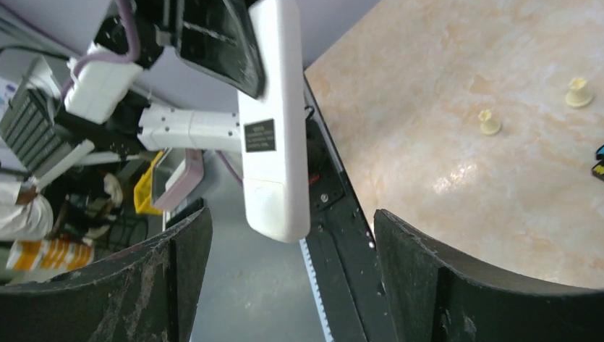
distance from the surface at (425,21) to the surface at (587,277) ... 45.0 cm.
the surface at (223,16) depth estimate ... 18.2 cm.
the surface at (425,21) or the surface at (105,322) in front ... The surface at (105,322).
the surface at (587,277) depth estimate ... 30.8 cm.
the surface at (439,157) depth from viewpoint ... 45.1 cm.
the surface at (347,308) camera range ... 45.5 cm.
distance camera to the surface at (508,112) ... 41.1 cm.
